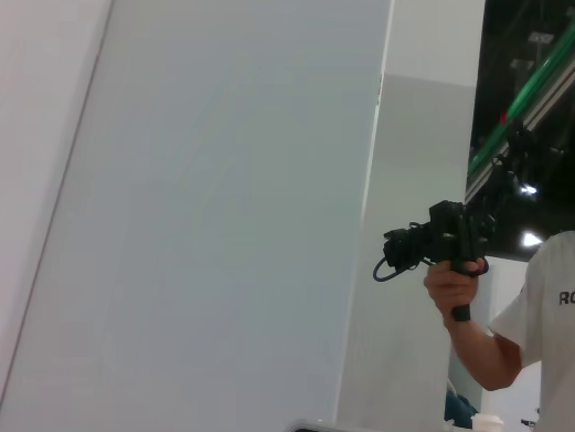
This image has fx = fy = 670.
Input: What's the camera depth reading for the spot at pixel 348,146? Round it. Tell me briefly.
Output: I'd estimate 35 inches.
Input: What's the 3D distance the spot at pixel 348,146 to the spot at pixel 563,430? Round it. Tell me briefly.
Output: approx 22 inches
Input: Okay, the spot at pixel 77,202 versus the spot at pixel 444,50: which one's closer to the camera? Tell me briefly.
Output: It looks like the spot at pixel 77,202 is nearer.
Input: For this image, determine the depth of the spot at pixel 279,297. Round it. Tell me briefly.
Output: The depth is 33 inches.
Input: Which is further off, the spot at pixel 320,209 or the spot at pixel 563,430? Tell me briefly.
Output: The spot at pixel 563,430, it's more distant.
